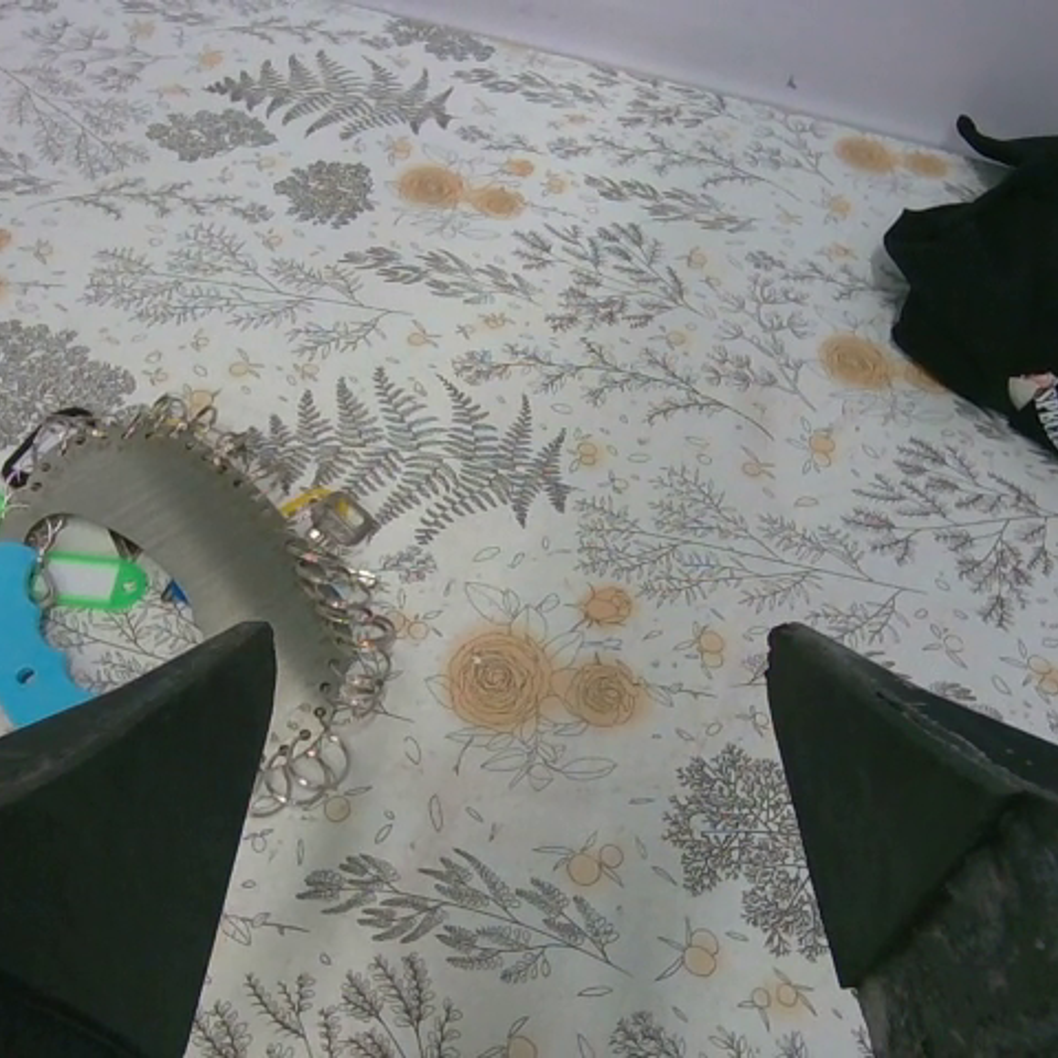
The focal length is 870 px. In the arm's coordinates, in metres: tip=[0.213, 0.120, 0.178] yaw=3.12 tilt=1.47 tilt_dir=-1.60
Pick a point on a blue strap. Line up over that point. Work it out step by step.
Blue strap: at (23, 671)
Spot straight below the gripper: (486, 878)
Offset right in the picture ≈ -0.171 m
Offset up in the picture ≈ 0.067 m
Picture right, in the arm's axes = (cos(yaw), sin(yaw)) = (cos(3.12), sin(3.12)) = (-1.000, 0.022)
Picture up, in the arm's axes = (-sin(yaw), cos(yaw)) = (-0.022, -1.000)
Move = offset right · picture right + offset up · picture up = -0.171 · (-1.000, 0.022) + 0.067 · (-0.022, -1.000) = (0.170, -0.071) m
New position = tip + move = (0.213, 0.120) + (0.170, -0.071) = (0.383, 0.049) m
Length of the move = √(0.170² + (-0.071)²) = 0.184 m
Lined up to begin with (within 0.02 m)? 0.184 ≥ 0.02, so no
